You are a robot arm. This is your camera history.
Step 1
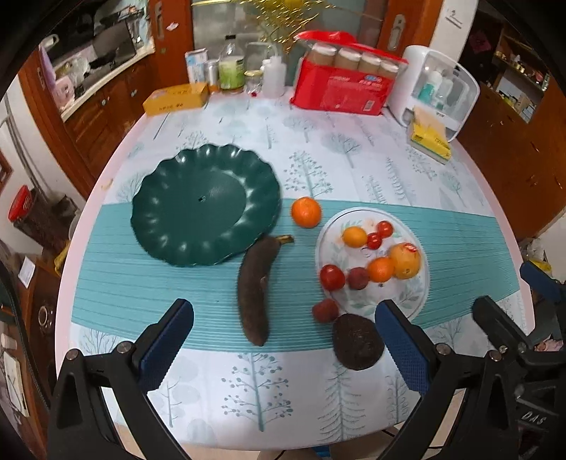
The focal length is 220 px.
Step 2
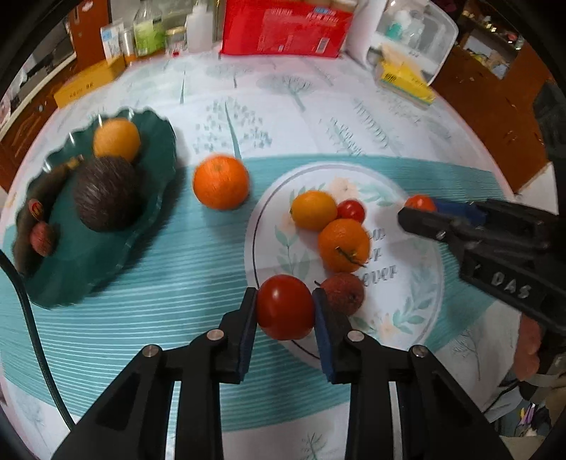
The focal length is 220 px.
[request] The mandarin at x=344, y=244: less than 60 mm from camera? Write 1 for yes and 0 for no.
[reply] 0
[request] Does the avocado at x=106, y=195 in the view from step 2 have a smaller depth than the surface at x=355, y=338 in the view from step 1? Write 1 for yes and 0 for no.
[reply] 1
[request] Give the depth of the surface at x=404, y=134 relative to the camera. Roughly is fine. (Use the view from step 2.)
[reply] 275 mm
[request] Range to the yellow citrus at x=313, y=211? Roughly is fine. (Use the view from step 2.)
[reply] 158 mm
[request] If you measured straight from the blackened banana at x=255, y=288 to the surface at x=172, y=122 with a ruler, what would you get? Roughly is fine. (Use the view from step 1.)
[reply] 481 mm
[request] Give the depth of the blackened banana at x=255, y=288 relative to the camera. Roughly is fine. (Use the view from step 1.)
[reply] 244 mm
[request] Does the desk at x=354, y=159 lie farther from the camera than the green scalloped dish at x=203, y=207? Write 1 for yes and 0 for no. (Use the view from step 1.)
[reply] 1
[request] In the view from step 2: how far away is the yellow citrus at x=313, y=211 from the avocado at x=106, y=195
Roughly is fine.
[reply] 152 mm
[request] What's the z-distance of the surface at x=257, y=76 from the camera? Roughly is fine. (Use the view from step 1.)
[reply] 502 mm
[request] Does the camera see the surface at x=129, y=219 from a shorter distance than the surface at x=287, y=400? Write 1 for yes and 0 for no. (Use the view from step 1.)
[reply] 0
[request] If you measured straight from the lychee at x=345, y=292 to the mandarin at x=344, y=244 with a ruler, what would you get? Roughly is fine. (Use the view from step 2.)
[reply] 32 mm
